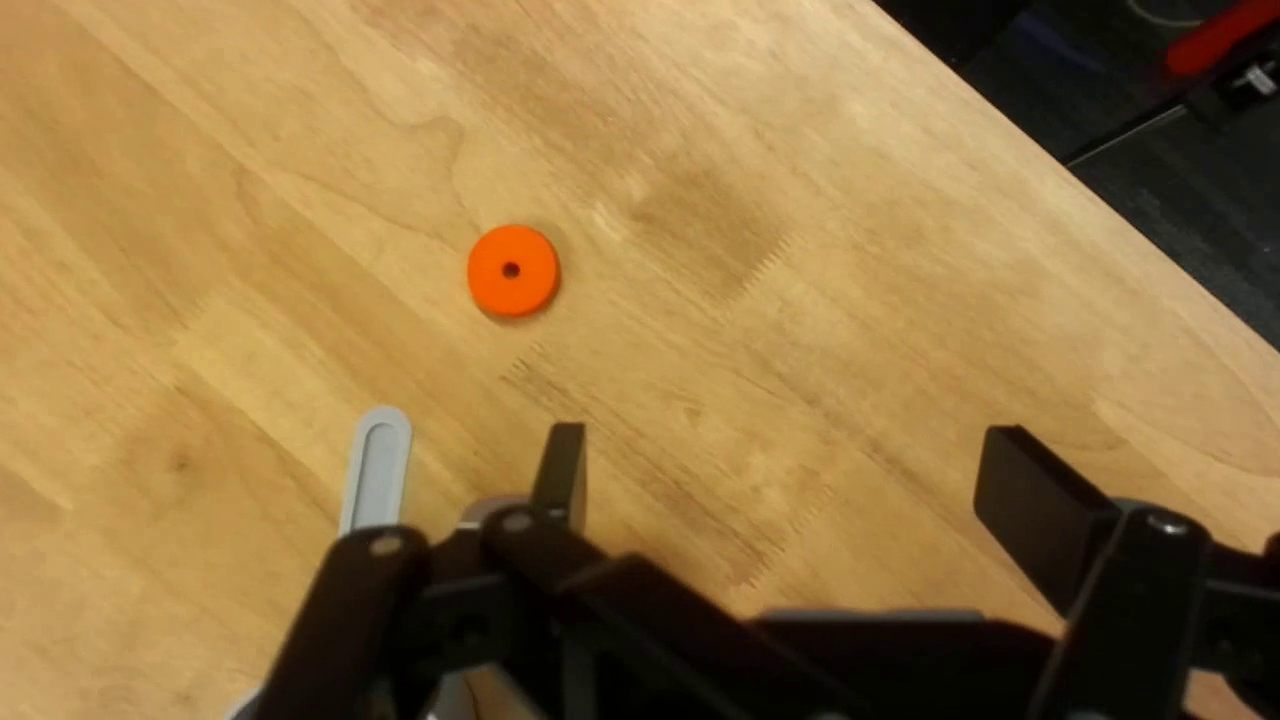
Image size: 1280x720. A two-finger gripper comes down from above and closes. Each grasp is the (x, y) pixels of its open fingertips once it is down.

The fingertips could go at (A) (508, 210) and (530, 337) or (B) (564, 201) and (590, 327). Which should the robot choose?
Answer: A

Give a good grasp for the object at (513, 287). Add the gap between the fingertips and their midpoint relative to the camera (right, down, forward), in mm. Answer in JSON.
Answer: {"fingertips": [[464, 323], [568, 225]], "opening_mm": 59, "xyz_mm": [-52, -37, 302]}

